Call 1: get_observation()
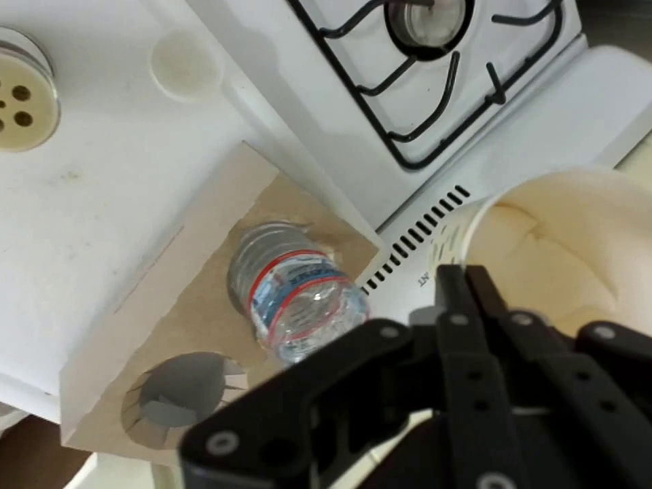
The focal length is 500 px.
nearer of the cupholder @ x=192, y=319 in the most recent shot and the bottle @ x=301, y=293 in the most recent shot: The bottle.
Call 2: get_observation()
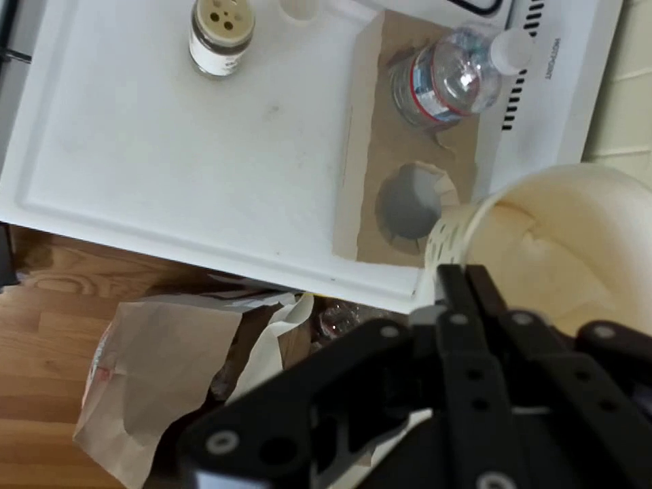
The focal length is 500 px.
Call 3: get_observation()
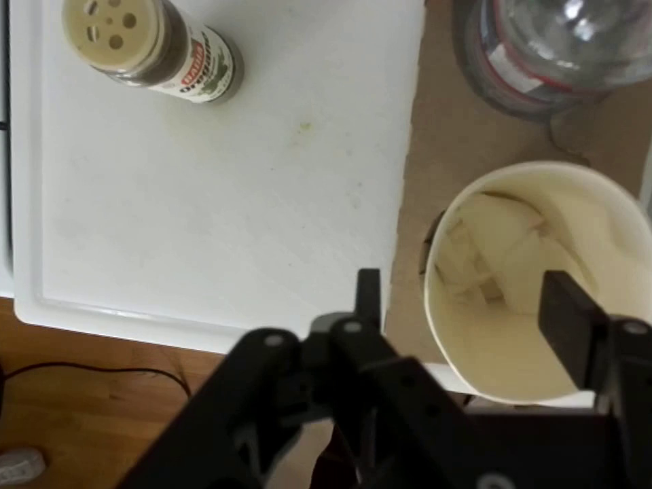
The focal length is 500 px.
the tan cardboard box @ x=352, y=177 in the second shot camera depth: 0.45 m.
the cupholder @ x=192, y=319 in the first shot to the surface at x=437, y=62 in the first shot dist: 0.33 m.
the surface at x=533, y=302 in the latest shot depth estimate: 0.23 m.
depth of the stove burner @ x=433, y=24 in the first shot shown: 0.45 m.
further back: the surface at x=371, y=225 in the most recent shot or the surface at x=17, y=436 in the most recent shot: The surface at x=17, y=436 in the most recent shot.
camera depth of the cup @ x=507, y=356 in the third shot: 0.21 m.
